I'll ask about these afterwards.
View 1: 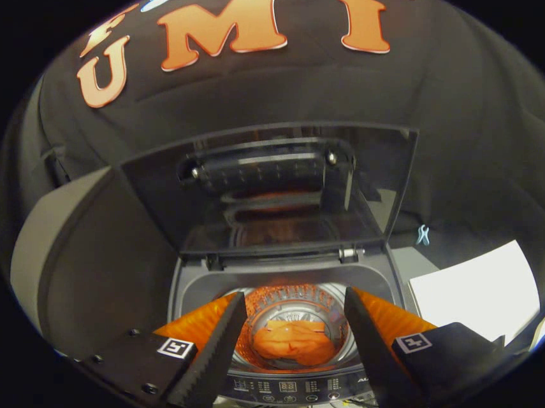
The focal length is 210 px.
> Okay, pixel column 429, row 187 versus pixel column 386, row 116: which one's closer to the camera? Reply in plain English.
The nearer one is pixel column 386, row 116.
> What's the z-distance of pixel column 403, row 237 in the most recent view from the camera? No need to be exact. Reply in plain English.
Roughly 106 centimeters from the viewpoint.
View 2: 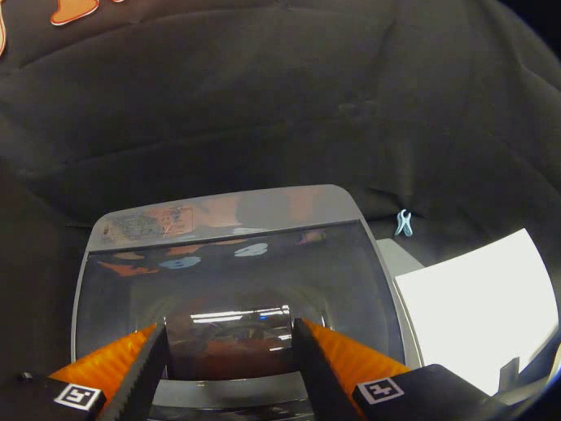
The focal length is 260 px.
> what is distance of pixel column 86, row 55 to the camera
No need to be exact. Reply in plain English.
It's roughly 36 centimeters from the lens.
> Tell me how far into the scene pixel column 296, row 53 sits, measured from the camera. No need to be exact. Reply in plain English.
Estimated at 54 centimeters.
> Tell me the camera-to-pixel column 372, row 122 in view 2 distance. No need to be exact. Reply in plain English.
76 centimeters, roughly.
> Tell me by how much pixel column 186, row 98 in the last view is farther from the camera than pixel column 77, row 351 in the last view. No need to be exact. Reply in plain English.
Just about 38 centimeters.
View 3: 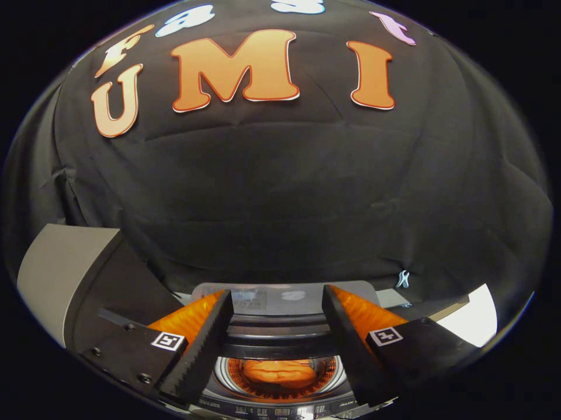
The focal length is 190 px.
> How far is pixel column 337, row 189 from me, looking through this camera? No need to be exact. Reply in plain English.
Approximately 63 centimeters.
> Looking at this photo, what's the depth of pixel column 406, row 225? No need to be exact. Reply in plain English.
It's 75 centimeters away.
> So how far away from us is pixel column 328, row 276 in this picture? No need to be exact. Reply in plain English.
The camera is 92 centimeters from pixel column 328, row 276.
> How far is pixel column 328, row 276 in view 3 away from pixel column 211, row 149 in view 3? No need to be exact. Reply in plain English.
I'd say 87 centimeters.
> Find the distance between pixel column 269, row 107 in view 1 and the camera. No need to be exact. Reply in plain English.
That's 56 centimeters.
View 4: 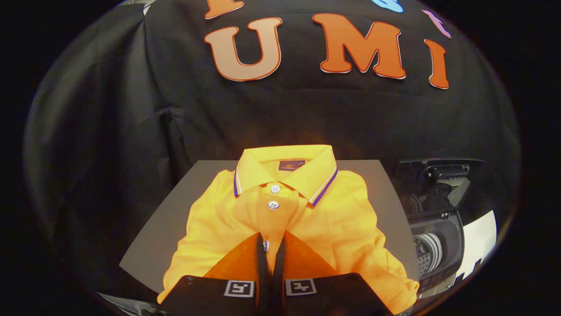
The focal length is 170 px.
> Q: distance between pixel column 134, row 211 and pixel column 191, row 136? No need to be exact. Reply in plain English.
Around 49 centimeters, point to point.
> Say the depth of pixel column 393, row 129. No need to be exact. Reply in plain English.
Looks like 64 centimeters.
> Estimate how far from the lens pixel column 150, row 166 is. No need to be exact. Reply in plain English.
Maybe 55 centimeters.
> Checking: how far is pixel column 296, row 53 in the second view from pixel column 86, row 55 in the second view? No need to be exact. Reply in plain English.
Roughly 50 centimeters.
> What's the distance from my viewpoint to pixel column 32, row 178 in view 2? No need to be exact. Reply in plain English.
Roughly 54 centimeters.
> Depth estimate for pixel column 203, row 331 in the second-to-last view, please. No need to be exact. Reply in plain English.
Roughly 8 centimeters from the viewpoint.
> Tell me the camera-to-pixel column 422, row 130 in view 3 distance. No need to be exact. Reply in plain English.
About 48 centimeters.
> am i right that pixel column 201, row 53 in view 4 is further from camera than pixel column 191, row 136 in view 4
no
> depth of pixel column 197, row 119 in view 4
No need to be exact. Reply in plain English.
I'd estimate 69 centimeters.
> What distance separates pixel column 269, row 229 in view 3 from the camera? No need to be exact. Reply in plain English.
Somewhere near 71 centimeters.
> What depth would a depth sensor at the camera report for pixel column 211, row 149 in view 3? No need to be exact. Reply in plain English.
It's roughly 52 centimeters from the lens.
